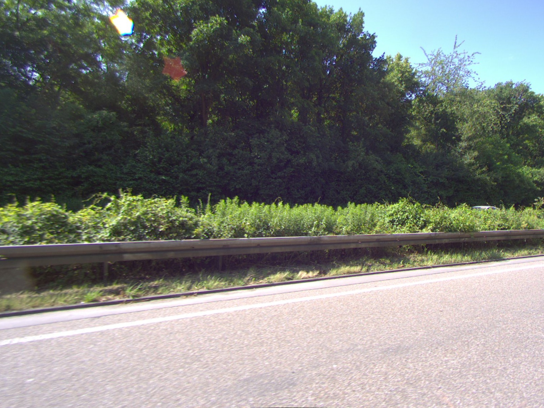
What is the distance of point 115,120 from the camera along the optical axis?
24.3 m

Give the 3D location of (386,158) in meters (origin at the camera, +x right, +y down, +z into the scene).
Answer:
(11.80, -4.54, 33.81)

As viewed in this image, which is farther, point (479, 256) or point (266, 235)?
point (479, 256)

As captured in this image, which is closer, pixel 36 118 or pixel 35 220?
pixel 35 220

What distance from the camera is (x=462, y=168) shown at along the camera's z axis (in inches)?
1399

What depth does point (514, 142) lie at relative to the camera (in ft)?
171

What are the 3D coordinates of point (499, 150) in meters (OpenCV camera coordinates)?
(29.35, -6.65, 41.38)

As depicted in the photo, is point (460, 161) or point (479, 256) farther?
point (460, 161)

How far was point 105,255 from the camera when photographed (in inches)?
218

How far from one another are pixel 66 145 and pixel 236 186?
1123 centimetres

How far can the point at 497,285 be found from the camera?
19.9ft

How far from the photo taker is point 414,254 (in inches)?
347

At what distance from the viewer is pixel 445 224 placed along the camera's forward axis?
959 centimetres

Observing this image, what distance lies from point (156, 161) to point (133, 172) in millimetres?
1802

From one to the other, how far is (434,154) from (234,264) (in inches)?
1478

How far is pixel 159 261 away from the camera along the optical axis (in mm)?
6623

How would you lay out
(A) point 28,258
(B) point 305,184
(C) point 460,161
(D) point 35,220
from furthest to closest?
(C) point 460,161, (B) point 305,184, (D) point 35,220, (A) point 28,258

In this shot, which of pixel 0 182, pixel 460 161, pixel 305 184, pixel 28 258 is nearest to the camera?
pixel 28 258

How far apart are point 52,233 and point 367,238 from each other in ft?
21.1

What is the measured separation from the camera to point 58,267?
18.9ft

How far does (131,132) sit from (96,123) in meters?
4.06

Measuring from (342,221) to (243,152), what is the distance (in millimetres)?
17092

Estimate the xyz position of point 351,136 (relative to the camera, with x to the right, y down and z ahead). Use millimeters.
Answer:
(8103, -6643, 33678)
